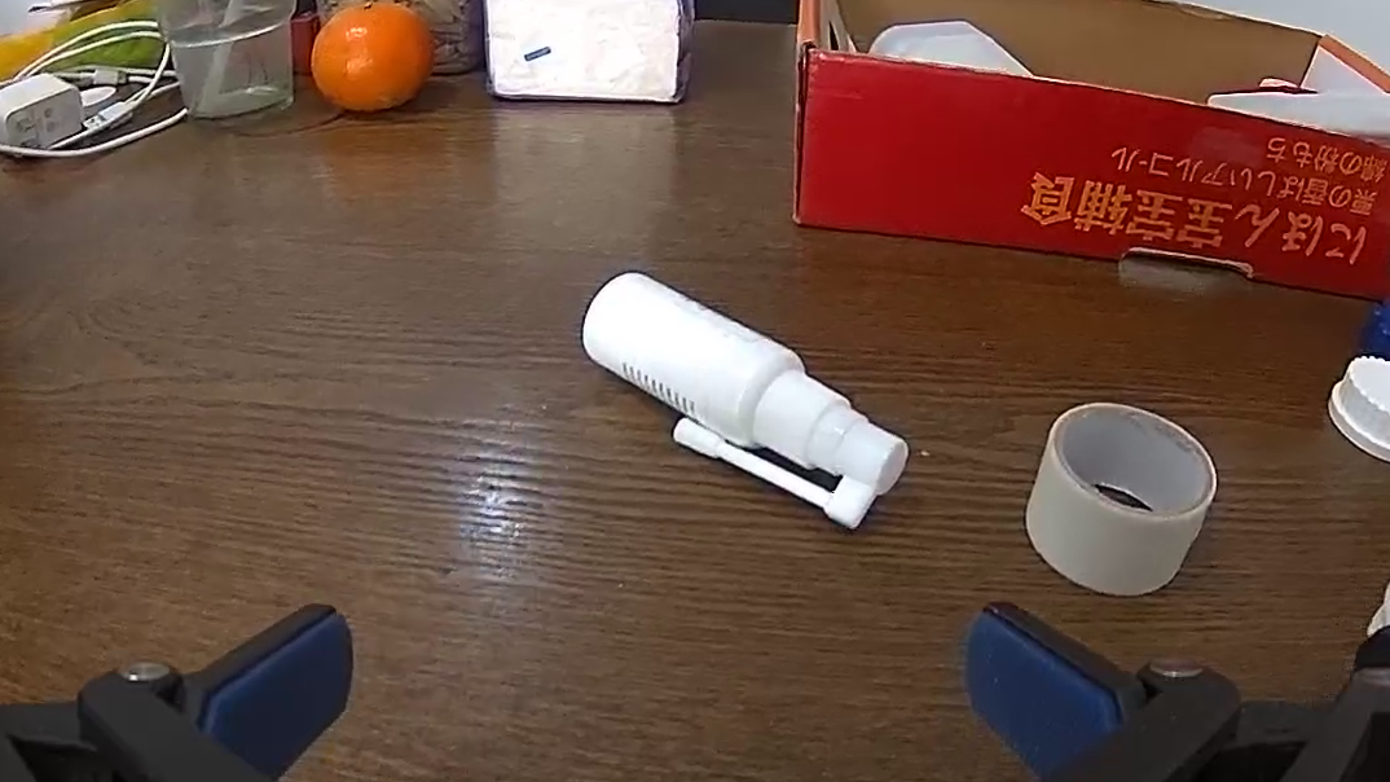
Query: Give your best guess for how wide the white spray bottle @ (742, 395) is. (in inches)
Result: Approximately 1.3 inches.
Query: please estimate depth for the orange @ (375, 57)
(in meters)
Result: 0.442 meters.
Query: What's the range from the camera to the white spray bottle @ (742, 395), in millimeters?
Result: The white spray bottle @ (742, 395) sits about 235 millimeters away.
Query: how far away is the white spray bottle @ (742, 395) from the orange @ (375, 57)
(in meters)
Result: Close to 0.307 meters.
